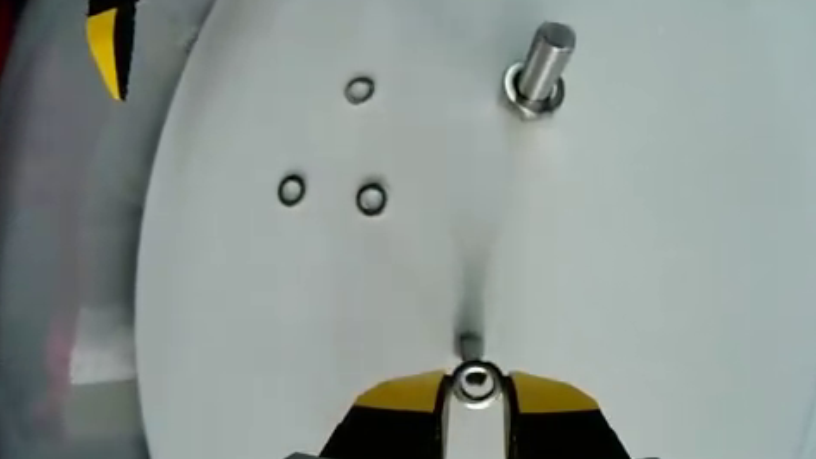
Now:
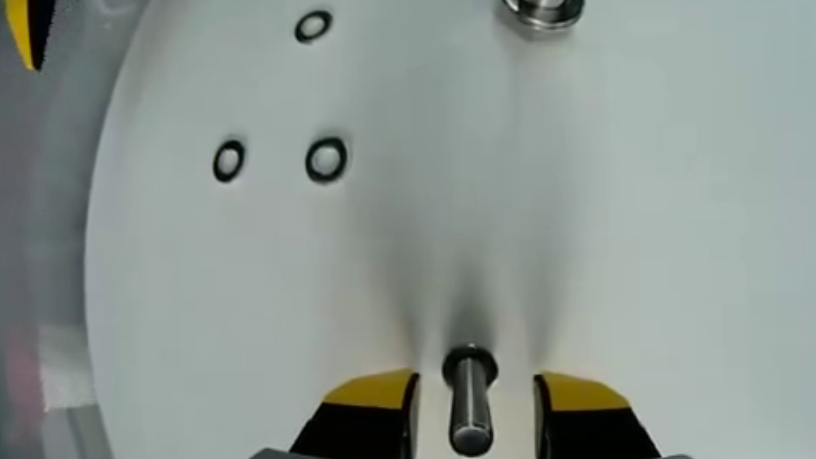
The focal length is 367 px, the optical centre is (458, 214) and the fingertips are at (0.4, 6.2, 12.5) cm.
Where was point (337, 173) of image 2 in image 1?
[379, 210]
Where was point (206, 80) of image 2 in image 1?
[266, 119]
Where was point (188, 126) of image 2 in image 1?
[252, 156]
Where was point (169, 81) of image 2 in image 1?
[230, 113]
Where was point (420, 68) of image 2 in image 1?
[442, 137]
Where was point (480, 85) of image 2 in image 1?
[485, 155]
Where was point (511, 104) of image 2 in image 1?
[507, 171]
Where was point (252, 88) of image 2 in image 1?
[309, 134]
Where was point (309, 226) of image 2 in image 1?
[356, 248]
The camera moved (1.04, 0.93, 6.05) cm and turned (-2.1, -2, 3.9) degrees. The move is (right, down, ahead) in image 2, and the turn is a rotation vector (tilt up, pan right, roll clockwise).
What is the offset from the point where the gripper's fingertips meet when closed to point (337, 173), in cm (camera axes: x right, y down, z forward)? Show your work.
Same point in image 1: (379, 210)
Lens distortion: small
With the camera's turn undone = (379, 210) rotated by (2.1, 2, -3.9) degrees = (392, 202)
Parallax in x = 392 − 337 = 55 px
Pixels from centre = 392 − 458 = -66 px
Depth = (focal length × move right − pixels from centre × move ahead) ÷ parallax = (367 × 1.04 − (-66) × 6.05) ÷ 55 = (381.68 − (-399.3)) ÷ 55 = 780.98 ÷ 55 = 14.2 cm
Right of the camera ≈ -4.9 cm
Down from the camera ≈ -1.7 cm
Offset = (right, down, depth) − fingertips = (-4.9, -1.7, 14.2) − (0.4, 6.2, 12.5) = (-5.3, -7.9, 1.7) cm
Between the fingers? no
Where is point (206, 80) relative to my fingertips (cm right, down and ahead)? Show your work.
Same point in image 1: (266, 119)
Lens distortion: too large to triangulate
Depth by eye ≈ 14.5 cm
Right of the camera ≈ -12.8 cm
Down from the camera ≈ -6.8 cm
Offset = (right, down, depth) − fingertips = (-12.8, -6.8, 14.5) − (0.4, 6.2, 12.5) = (-13.2, -13.0, 2.0) cm
Between the fingers? no
